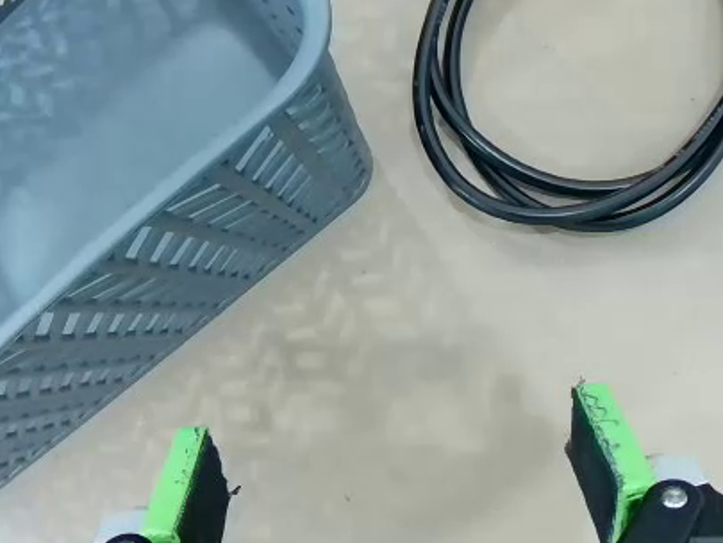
Which is closer to where the photo was taken from, the surface at (x=182, y=145) or the surface at (x=679, y=406)? Answer: the surface at (x=679, y=406)
is the surface at (x=368, y=297) further away than 40 cm from cam
Yes or no? Answer: no
The surface at (x=113, y=252) closer than the surface at (x=231, y=59)? Yes or no? Answer: yes
From this vantage point, how far off is the surface at (x=554, y=217)? Answer: 22.4 cm
Now find how far the surface at (x=554, y=217) is from the surface at (x=368, y=297). Answer: 7.8 cm
